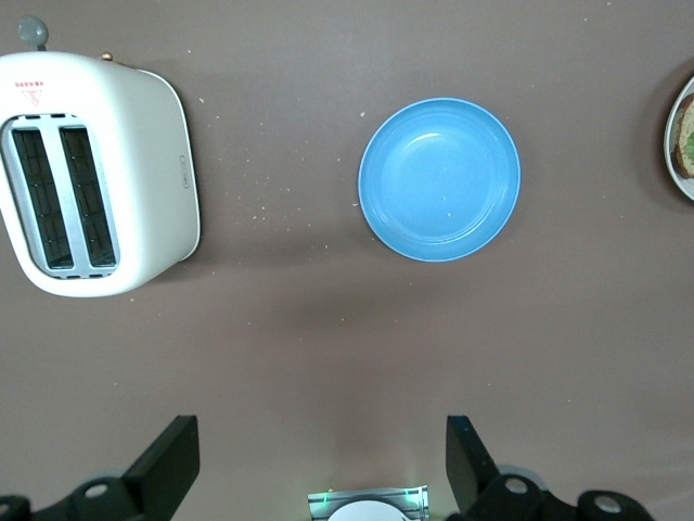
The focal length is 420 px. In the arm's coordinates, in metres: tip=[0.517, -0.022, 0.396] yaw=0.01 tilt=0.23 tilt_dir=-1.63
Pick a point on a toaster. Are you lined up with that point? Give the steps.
Toaster: at (100, 195)
Going straight down, the gripper lands at: (347, 215)
Offset right in the picture ≈ -0.242 m
Offset up in the picture ≈ 0.049 m
Picture right, in the arm's axes = (cos(yaw), sin(yaw)) = (cos(0.01), sin(0.01)) = (1.000, 0.010)
Picture up, in the arm's axes = (-sin(yaw), cos(yaw)) = (-0.010, 1.000)
Move = offset right × picture right + offset up × picture up = -0.242 × (1.000, 0.010) + 0.049 × (-0.010, 1.000) = (-0.242, 0.047) m
Goal = tip + move = (0.517, -0.022) + (-0.242, 0.047) = (0.275, 0.025) m
Length of the move = √((-0.242)² + 0.047²) = 0.247 m
Lined up (within 0.02 m)? 0.247 ≥ 0.02, so no
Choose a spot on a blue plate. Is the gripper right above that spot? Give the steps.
Blue plate: at (439, 173)
Going straight down, the gripper lands at: (347, 215)
Offset right in the picture ≈ 0.117 m
Offset up in the picture ≈ 0.052 m
Picture right, in the arm's axes = (cos(yaw), sin(yaw)) = (cos(0.01), sin(0.01)) = (1.000, 0.010)
Picture up, in the arm's axes = (-sin(yaw), cos(yaw)) = (-0.010, 1.000)
Move = offset right × picture right + offset up × picture up = 0.117 × (1.000, 0.010) + 0.052 × (-0.010, 1.000) = (0.116, 0.053) m
Goal = tip + move = (0.517, -0.022) + (0.116, 0.053) = (0.633, 0.031) m
Length of the move = √(0.116² + 0.053²) = 0.128 m
Lined up (within 0.02 m)? 0.128 ≥ 0.02, so no
